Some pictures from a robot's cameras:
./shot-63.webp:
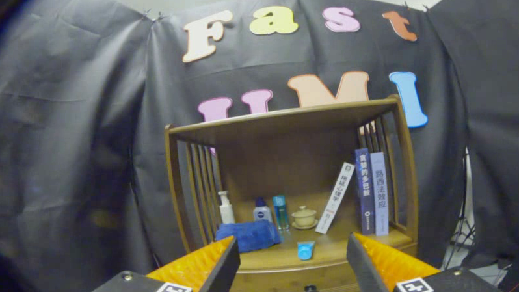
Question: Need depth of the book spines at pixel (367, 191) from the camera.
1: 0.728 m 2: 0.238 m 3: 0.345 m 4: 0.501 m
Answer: 4

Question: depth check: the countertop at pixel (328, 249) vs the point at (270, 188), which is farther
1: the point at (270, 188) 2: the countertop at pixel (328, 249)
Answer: 1

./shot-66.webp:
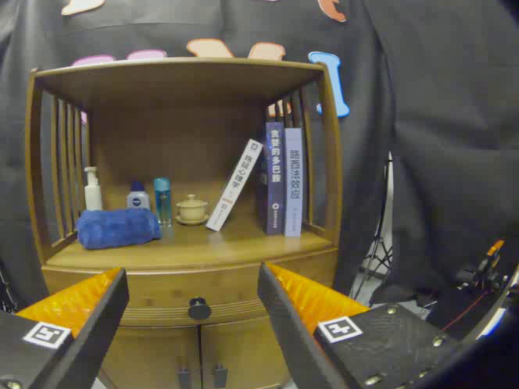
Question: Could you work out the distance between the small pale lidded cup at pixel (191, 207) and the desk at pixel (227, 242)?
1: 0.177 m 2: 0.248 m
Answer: 1

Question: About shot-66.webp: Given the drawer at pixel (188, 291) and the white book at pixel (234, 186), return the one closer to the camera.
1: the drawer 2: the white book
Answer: 1

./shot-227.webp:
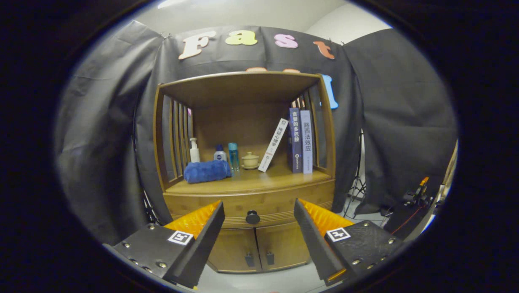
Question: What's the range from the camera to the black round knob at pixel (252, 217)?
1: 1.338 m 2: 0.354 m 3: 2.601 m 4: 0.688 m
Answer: 2

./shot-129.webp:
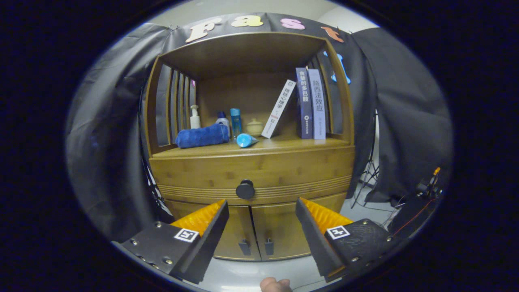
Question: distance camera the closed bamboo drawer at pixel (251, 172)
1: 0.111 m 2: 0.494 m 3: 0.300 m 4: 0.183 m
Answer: 3

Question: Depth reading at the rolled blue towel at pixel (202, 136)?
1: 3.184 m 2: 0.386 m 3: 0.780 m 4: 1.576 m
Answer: 2

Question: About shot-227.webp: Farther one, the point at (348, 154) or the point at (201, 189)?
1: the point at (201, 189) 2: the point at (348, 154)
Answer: 2

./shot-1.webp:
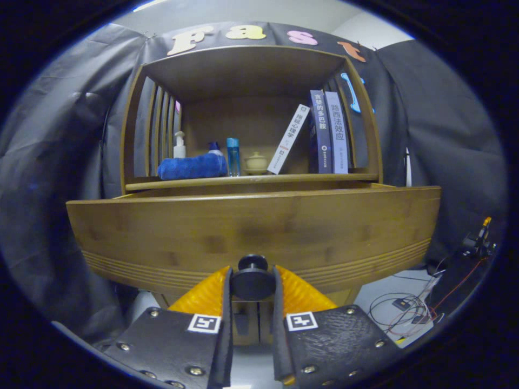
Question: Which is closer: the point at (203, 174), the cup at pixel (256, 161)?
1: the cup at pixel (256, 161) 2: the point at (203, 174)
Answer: 2

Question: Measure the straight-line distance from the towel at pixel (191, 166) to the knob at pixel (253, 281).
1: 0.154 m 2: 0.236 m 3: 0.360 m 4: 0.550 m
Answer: 3

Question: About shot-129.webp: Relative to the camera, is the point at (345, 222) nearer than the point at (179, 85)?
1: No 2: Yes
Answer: 2

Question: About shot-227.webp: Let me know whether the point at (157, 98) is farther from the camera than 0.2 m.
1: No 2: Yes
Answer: 2

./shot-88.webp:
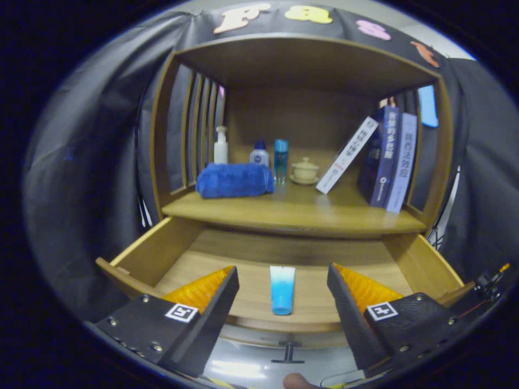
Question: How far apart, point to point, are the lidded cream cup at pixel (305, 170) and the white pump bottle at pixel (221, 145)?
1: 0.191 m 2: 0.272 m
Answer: 2

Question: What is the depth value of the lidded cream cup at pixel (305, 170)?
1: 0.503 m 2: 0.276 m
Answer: 1

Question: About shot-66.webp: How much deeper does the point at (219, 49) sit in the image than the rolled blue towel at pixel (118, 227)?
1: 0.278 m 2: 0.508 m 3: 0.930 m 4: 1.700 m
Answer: 1

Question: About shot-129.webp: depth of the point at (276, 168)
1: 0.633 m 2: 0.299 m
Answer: 2

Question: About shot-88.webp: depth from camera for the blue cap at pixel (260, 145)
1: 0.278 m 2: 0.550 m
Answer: 2

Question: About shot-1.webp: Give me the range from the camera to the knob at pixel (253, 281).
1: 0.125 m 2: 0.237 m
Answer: 1

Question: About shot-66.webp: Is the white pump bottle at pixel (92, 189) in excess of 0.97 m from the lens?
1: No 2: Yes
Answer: 1

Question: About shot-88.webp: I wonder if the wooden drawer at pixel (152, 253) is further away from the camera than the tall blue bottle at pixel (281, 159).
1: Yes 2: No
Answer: 2

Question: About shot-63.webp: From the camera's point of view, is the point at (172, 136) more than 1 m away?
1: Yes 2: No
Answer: 2

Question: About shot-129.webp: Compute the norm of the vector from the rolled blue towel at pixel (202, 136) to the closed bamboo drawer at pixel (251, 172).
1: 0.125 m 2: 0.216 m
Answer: 2

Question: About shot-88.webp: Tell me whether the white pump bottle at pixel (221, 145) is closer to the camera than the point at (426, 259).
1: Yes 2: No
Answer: 2

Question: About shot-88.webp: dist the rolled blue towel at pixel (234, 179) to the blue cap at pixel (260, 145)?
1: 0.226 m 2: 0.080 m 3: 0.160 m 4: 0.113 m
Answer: 1

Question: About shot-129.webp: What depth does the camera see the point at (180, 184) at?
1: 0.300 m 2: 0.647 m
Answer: 1

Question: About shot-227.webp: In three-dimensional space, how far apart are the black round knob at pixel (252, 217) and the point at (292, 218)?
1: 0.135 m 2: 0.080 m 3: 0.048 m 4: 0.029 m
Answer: 1

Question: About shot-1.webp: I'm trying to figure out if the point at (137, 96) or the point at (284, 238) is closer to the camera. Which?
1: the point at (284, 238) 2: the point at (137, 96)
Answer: 1

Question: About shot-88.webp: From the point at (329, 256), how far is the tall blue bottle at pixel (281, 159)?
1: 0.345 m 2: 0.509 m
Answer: 1

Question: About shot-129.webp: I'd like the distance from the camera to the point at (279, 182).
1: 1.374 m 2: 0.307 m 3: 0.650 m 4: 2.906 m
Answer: 2

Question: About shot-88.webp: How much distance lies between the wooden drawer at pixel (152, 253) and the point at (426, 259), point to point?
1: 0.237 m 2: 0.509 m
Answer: 2

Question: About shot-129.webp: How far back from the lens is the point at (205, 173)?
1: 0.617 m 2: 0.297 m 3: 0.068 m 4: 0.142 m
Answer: 2

